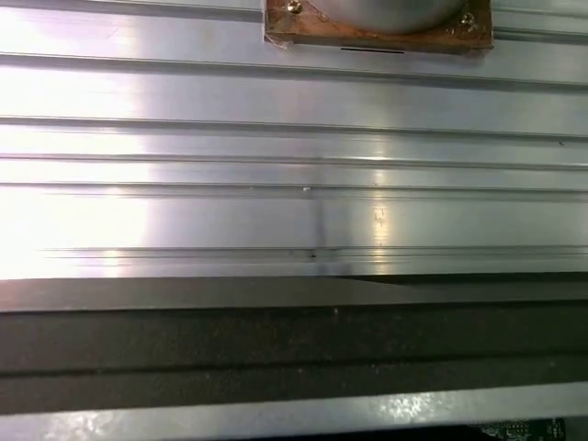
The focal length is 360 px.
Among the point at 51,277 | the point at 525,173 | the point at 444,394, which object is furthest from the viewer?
the point at 525,173

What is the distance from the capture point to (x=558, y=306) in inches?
2.14

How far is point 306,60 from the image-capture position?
0.792 feet

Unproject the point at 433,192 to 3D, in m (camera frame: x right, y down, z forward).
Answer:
(0.094, -0.022, 0.247)

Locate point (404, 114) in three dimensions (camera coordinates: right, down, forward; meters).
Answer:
(0.075, -0.076, 0.247)

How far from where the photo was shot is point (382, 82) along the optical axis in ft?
0.812

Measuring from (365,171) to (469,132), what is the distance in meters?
0.081

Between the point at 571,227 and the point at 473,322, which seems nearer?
the point at 473,322

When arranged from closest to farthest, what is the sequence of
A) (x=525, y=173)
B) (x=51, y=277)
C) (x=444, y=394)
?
(x=444, y=394) < (x=51, y=277) < (x=525, y=173)

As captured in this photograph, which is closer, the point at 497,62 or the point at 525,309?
the point at 525,309

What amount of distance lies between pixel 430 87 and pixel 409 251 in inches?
4.52

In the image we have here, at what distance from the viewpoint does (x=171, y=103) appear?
230 millimetres

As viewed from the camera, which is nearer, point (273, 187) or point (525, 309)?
point (525, 309)

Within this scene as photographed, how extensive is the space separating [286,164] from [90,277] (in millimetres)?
138

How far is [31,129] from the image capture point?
0.218 meters

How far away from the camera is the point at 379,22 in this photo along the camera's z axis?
0.232 m

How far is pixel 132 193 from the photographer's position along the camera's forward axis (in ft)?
0.734

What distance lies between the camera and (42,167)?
218 millimetres

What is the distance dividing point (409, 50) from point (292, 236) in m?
0.153

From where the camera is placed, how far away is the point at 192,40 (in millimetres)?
235

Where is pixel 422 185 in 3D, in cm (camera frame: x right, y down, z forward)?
(8.6, -2.7, 24.5)

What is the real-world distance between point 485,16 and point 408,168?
120mm
